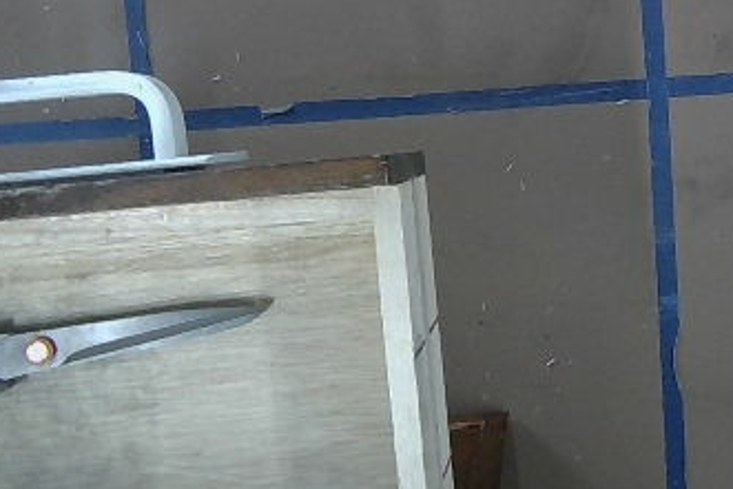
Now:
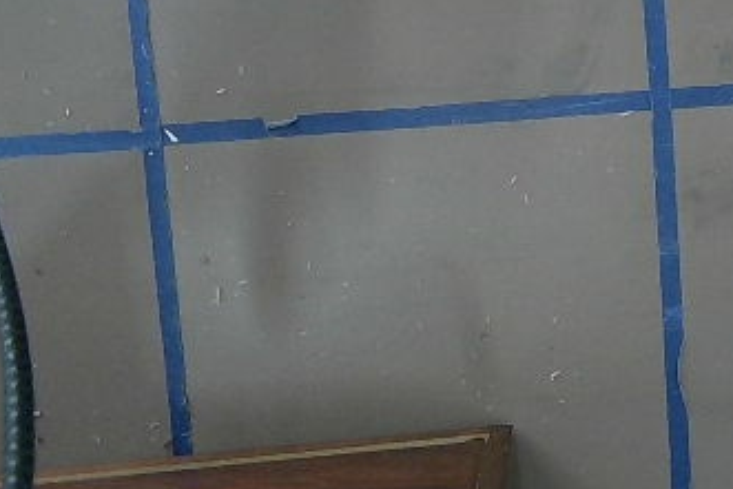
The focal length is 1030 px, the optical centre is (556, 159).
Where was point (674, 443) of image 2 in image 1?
[669, 431]
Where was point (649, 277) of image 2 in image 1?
[646, 265]
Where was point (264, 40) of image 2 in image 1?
[261, 28]
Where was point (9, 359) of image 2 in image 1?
moved
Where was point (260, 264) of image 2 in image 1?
hidden
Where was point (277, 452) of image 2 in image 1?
hidden
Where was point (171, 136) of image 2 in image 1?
hidden
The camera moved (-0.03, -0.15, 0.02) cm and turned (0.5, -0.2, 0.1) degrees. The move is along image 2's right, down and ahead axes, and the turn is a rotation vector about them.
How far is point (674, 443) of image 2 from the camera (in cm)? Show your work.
Match in image 1: (669, 431)
Lens distortion: small
Corrected for the turn = (669, 431) rotated by (-0.5, 0.2, -0.1) degrees = (673, 441)
Disparity in y = 441 - 443 = -2 px, too small to triangulate
Depth ≈ 50.6 cm
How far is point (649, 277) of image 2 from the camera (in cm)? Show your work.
Match in image 1: (646, 265)
Lens distortion: small
Corrected for the turn = (646, 265) rotated by (-0.5, 0.2, -0.1) degrees = (650, 274)
Disparity in y = 274 - 277 = -3 px, too small to triangulate
Depth ≈ 49.8 cm
